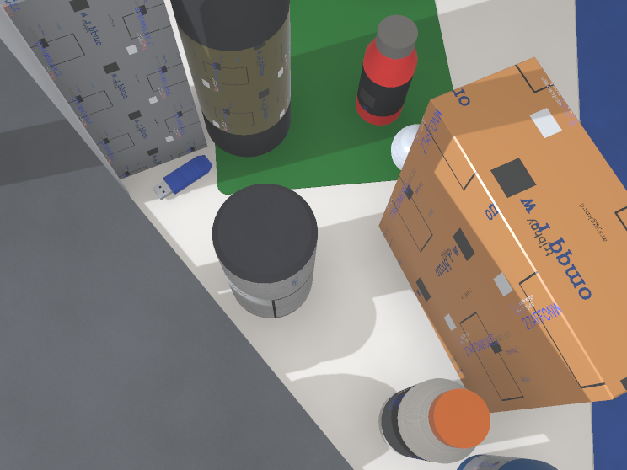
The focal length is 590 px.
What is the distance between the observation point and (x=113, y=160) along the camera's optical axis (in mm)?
470

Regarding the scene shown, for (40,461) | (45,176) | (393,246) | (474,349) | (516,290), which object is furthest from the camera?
(393,246)

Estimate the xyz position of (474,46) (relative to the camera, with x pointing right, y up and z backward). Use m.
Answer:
(0.152, 0.179, -0.557)

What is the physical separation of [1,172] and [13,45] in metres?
0.093

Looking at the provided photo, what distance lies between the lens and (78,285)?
0.223 m

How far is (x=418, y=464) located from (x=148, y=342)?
0.290 meters

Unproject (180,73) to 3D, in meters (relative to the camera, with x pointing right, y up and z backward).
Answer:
(-0.092, 0.112, -0.407)

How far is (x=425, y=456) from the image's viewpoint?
0.342 metres

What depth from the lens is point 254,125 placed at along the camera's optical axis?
1.512 ft

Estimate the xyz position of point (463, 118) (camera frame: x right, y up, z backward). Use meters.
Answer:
(0.078, 0.060, -0.304)

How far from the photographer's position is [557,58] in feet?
1.823

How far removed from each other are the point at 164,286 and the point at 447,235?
19.6 centimetres

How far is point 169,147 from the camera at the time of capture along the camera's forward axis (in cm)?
48.9

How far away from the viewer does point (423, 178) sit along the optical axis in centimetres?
36.1

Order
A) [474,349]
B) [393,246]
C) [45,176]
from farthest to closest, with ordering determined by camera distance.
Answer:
[393,246]
[474,349]
[45,176]

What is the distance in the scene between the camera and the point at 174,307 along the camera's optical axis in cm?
22.2

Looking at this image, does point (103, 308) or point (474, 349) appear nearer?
point (103, 308)

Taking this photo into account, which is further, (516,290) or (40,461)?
(516,290)

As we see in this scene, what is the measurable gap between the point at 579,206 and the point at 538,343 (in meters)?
0.074

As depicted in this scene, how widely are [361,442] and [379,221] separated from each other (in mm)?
177

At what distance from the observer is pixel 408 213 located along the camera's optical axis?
1.353 feet

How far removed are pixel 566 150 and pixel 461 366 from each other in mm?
202
